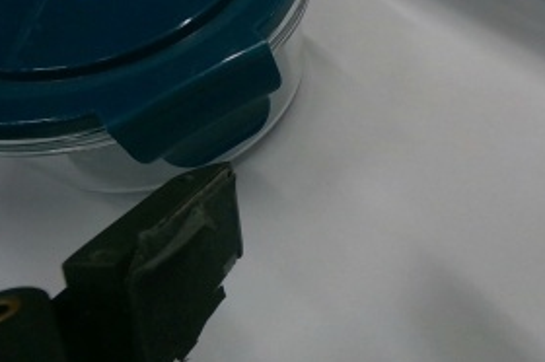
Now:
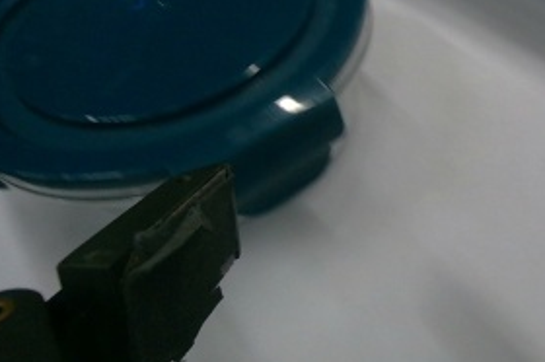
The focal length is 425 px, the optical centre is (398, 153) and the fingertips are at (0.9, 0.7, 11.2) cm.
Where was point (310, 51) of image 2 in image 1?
[245, 4]
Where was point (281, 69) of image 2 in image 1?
[214, 21]
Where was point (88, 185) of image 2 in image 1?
[19, 133]
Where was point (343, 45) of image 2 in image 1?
[279, 0]
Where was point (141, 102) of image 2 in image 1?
[68, 53]
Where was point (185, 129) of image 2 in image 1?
[118, 79]
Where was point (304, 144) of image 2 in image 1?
[239, 95]
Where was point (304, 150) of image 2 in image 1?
[239, 101]
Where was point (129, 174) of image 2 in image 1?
[58, 119]
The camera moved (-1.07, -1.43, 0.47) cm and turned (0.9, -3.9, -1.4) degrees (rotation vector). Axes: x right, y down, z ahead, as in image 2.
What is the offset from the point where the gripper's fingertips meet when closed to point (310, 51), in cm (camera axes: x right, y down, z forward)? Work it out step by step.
Match in image 1: (245, 4)
Lens distortion: small
With the camera's turn undone = (245, 4) rotated by (-0.9, 3.9, 1.4) degrees = (281, 11)
Parallax in y = 11 - 51 = -40 px
Pixels from centre = 11 - 153 = -142 px
Depth = (focal length · move down - pixels from centre · move ahead) / parallax = (425 · (-1.43) - (-142) · 0.47) / (-40) = (-607.75 - (-66.74)) / (-40) = -541.01 / (-40) = 13.5 cm
Right of the camera = (x - centre x) · depth / focal length = (310 - 398) · 13.5 / 425 = -2.8 cm
Down from the camera = (y - centre y) · depth / focal length = (51 - 153) · 13.5 / 425 = -3.2 cm
Offset = (right, down, depth) - fingertips = (-2.8, -3.2, 13.5) - (0.9, 0.7, 11.2) = (-3.7, -3.9, 2.3) cm
Is that point where the fingertips would close? no
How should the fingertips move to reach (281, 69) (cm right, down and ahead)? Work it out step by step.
Match in image 1: (214, 21)
Lens distortion: small
With the camera's turn undone = (214, 21) rotated by (-0.9, 3.9, 1.4) degrees = (251, 28)
Parallax in y = 28 - 69 = -41 px
Pixels from centre = 28 - 153 = -125 px
Depth = (focal length · move down - pixels from centre · move ahead) / parallax = (425 · (-1.43) - (-125) · 0.47) / (-41) = (-607.75 - (-58.75)) / (-41) = -549 / (-41) = 13.4 cm
Right of the camera = (x - centre x) · depth / focal length = (281 - 398) · 13.4 / 425 = -3.7 cm
Down from the camera = (y - centre y) · depth / focal length = (69 - 153) · 13.4 / 425 = -2.6 cm
Offset = (right, down, depth) - fingertips = (-3.7, -2.6, 13.4) - (0.9, 0.7, 11.2) = (-4.6, -3.3, 2.2) cm
Is that point where the fingertips would close? no
